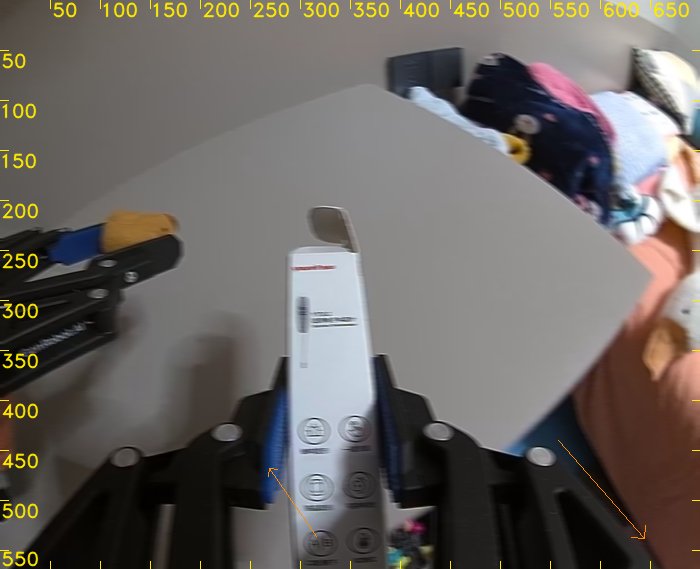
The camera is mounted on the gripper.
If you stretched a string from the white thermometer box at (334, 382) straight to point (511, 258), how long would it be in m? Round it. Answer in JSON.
{"estimate_m": 0.21}
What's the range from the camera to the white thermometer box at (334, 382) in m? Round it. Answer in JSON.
{"estimate_m": 0.10}
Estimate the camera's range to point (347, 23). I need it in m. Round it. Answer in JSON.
{"estimate_m": 0.41}
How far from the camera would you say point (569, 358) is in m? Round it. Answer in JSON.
{"estimate_m": 0.20}
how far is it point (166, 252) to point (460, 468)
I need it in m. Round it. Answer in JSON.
{"estimate_m": 0.16}
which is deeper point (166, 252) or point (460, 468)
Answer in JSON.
{"estimate": "point (166, 252)"}
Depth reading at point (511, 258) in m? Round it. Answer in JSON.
{"estimate_m": 0.26}
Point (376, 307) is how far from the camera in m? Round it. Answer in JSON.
{"estimate_m": 0.24}
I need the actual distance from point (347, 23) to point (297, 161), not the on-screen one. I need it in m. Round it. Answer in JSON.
{"estimate_m": 0.26}
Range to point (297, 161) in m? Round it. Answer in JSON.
{"estimate_m": 0.36}
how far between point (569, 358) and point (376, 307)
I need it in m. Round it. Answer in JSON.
{"estimate_m": 0.15}
